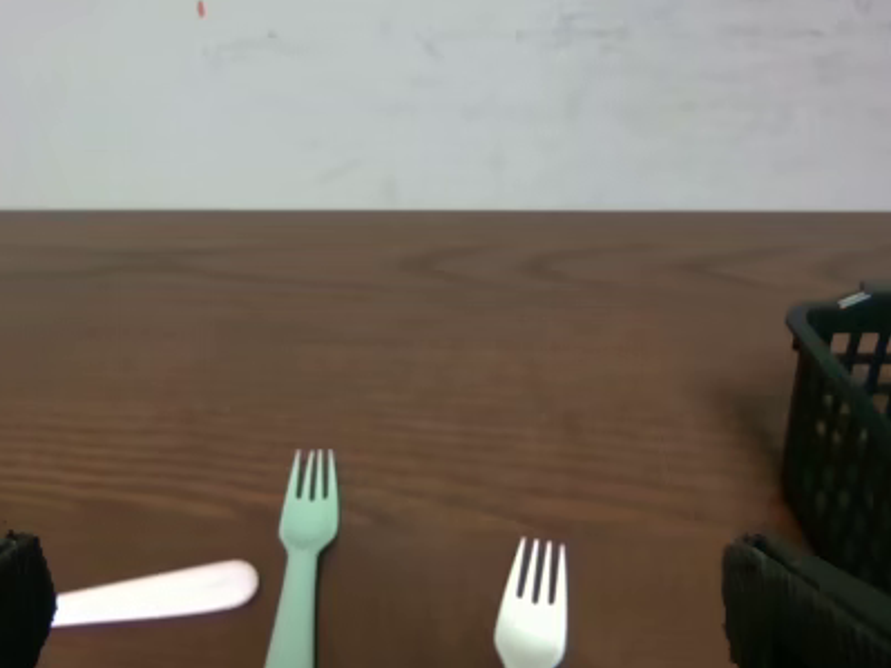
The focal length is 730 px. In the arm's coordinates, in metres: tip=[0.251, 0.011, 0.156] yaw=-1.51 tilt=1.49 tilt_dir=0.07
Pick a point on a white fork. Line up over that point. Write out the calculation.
White fork: pixel (530, 617)
Spot straight below the gripper: below the image
Error right in the image: about 0.053 m
Error up in the image: about 0.115 m
Image right, in the arm's axes = (cos(yaw), sin(yaw)) = (cos(-1.51), sin(-1.51)) = (0.061, -0.998)
Image up, in the arm's axes = (-sin(yaw), cos(yaw)) = (0.998, 0.061)
Move = error right * image right + error up * image up = 0.053 * (0.061, -0.998) + 0.115 * (0.998, 0.061) = (0.118, -0.046) m
New position = tip + move = (0.251, 0.011) + (0.118, -0.046) = (0.369, -0.035) m
Length of the move = sqrt(0.118^2 + (-0.046)^2) = 0.127 m
Already lined up (within 0.02 m)? 0.127 >= 0.02, so no
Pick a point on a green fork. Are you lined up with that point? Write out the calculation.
Green fork: pixel (300, 586)
Spot straight below the gripper: below the image
Error right in the image: about -0.036 m
Error up in the image: about 0.130 m
Image right, in the arm's axes = (cos(yaw), sin(yaw)) = (cos(-1.51), sin(-1.51)) = (0.061, -0.998)
Image up, in the arm's axes = (-sin(yaw), cos(yaw)) = (0.998, 0.061)
Move = error right * image right + error up * image up = -0.036 * (0.061, -0.998) + 0.130 * (0.998, 0.061) = (0.128, 0.044) m
New position = tip + move = (0.251, 0.011) + (0.128, 0.044) = (0.379, 0.055) m
Length of the move = sqrt(0.128^2 + 0.044^2) = 0.135 m
Lined up (within 0.02 m)? 0.135 >= 0.02, so no
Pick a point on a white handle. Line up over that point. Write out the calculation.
White handle: pixel (161, 593)
Spot straight below the gripper: below the image
Error right in the image: about -0.091 m
Error up in the image: about 0.127 m
Image right, in the arm's axes = (cos(yaw), sin(yaw)) = (cos(-1.51), sin(-1.51)) = (0.061, -0.998)
Image up, in the arm's axes = (-sin(yaw), cos(yaw)) = (0.998, 0.061)
Move = error right * image right + error up * image up = -0.091 * (0.061, -0.998) + 0.127 * (0.998, 0.061) = (0.121, 0.099) m
New position = tip + move = (0.251, 0.011) + (0.121, 0.099) = (0.372, 0.110) m
Length of the move = sqrt(0.121^2 + 0.099^2) = 0.156 m
Already lined up (within 0.02 m)? 0.156 >= 0.02, so no
